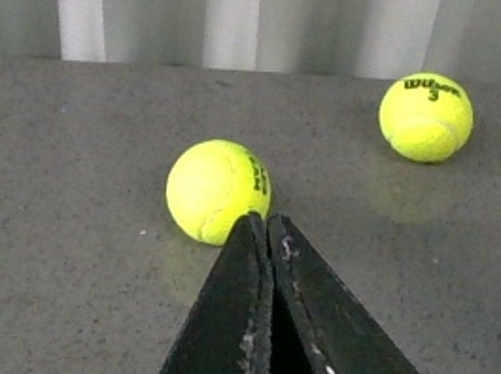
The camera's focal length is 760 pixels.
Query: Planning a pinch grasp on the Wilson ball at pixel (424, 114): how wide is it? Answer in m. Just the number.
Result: 0.067
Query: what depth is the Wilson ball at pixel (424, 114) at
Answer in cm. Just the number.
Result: 55.6
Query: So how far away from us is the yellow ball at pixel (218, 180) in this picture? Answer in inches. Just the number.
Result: 18.3
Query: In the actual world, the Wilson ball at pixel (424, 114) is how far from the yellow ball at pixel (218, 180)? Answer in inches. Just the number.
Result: 7.2
